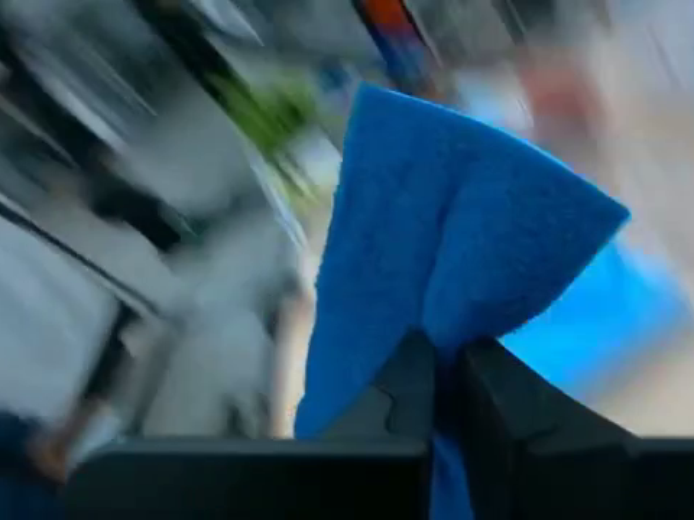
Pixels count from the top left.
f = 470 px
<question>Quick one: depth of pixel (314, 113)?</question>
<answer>It's about 54.0 cm away.</answer>
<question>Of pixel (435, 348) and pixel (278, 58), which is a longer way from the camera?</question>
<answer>Pixel (278, 58) lies farther out.</answer>
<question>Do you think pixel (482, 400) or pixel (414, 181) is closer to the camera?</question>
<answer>pixel (482, 400)</answer>
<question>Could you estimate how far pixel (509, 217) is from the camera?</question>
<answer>I'd say 8.8 cm.</answer>
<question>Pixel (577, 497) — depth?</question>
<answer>The depth is 4.2 cm.</answer>
